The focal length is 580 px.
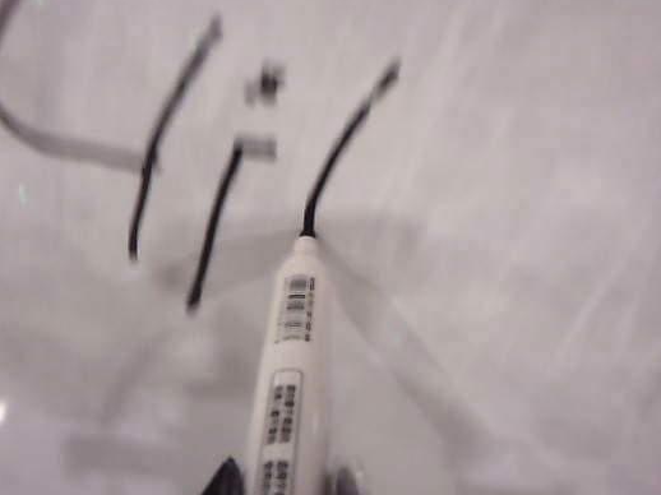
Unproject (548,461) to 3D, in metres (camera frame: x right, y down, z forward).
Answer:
(0.074, 0.072, 0.195)

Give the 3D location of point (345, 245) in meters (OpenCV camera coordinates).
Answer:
(0.004, -0.001, 0.174)

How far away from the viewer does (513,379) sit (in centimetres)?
18.4

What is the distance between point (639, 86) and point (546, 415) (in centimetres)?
10.4

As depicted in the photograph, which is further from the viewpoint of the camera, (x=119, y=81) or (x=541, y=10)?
(x=119, y=81)

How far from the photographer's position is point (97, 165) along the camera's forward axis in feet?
0.577

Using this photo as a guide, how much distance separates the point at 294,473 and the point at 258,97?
10.3 cm

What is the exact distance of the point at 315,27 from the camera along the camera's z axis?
150 millimetres

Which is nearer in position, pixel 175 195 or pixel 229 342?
pixel 175 195

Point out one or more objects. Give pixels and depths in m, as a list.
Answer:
- marker [287,401]: 0.108 m

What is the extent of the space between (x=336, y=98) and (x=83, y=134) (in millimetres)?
76

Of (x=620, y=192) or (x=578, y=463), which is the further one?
(x=578, y=463)

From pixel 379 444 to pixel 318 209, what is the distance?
9.0 cm

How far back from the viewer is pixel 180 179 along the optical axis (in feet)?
0.569

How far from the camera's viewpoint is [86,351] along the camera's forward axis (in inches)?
8.18

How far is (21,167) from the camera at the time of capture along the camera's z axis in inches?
7.10

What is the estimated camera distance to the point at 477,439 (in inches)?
7.74

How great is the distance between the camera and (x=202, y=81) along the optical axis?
160mm
